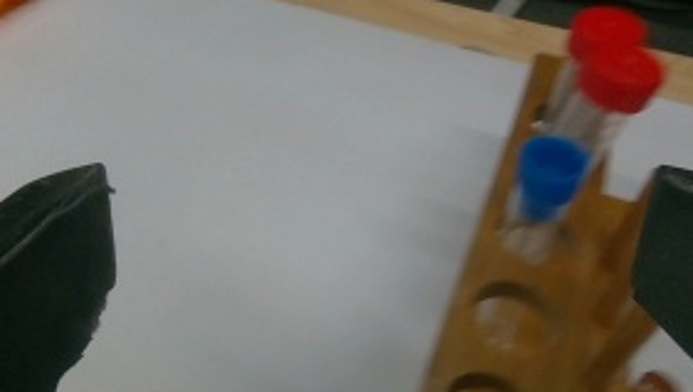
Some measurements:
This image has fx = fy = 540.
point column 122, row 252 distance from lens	264 mm
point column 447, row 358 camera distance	139 mm
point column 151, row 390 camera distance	219 mm
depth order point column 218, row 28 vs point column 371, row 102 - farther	Point column 218, row 28
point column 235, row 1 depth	441 mm
